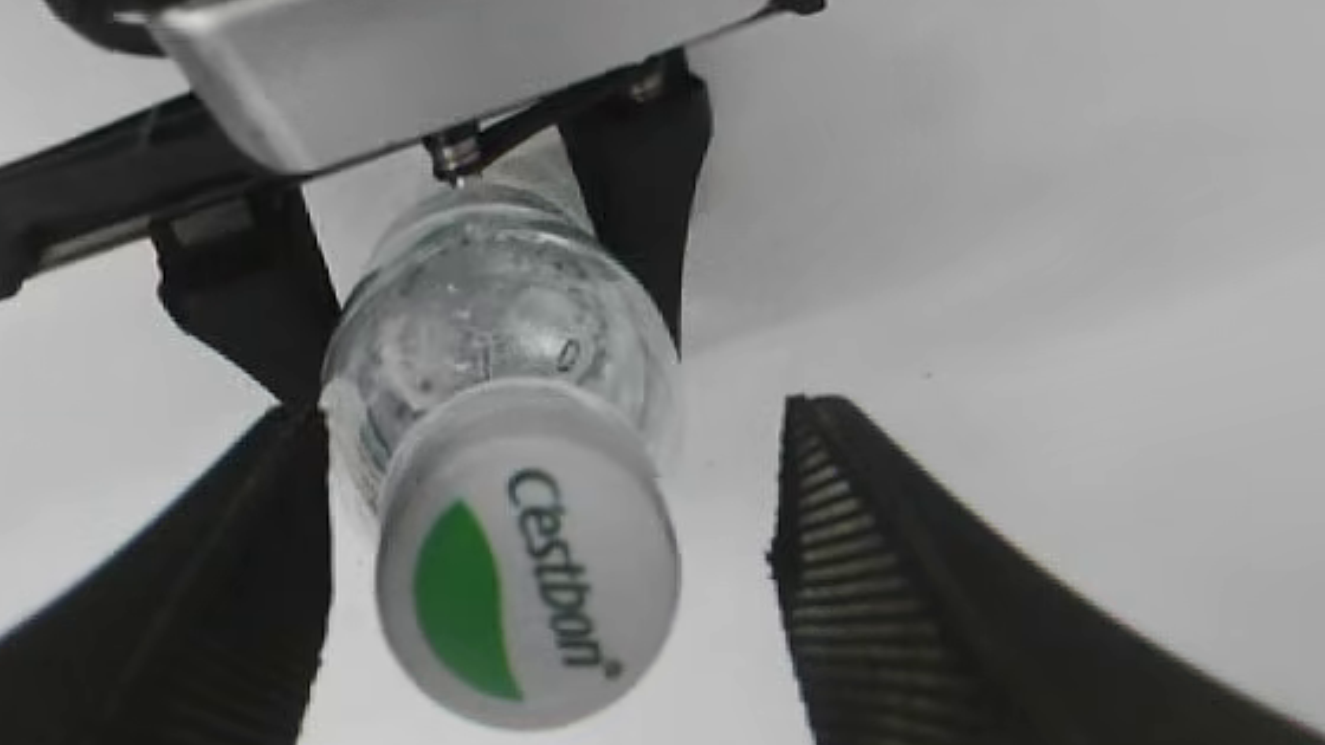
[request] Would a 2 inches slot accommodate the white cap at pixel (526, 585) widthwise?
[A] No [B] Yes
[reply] [B] Yes
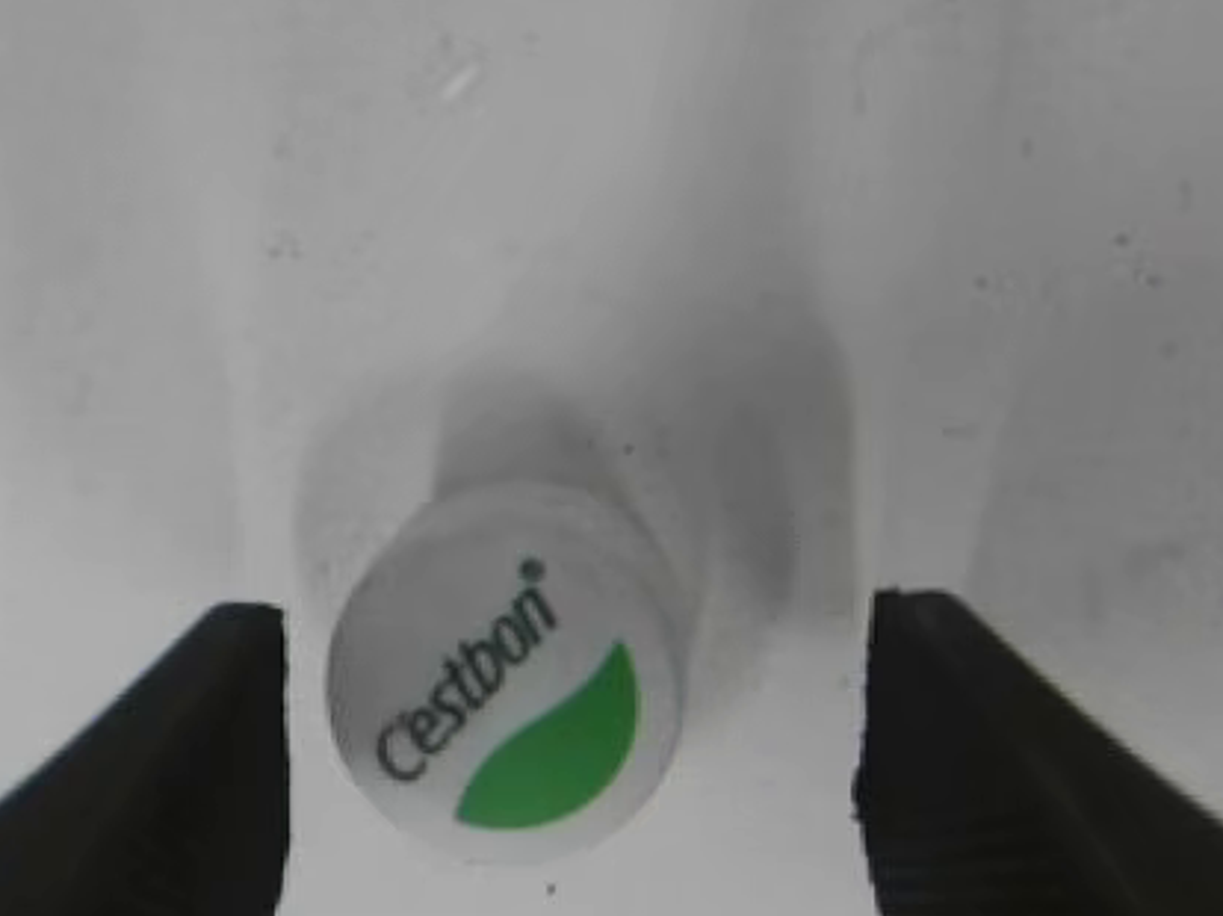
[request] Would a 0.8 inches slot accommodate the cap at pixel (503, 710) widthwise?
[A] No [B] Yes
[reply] [A] No
